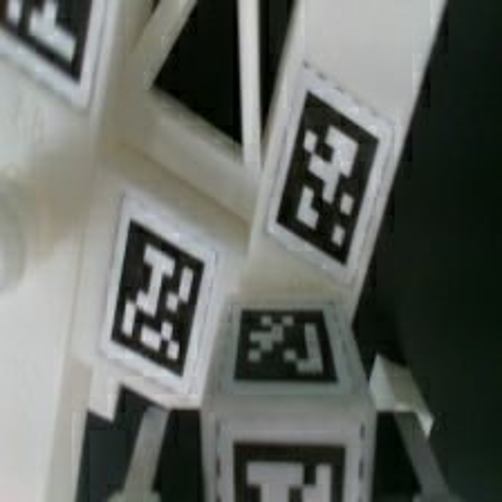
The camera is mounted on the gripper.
- I'd like the distance from the camera to the small white tagged block at (160,283). (in centimetres) A rough figure will do.
- 9 centimeters
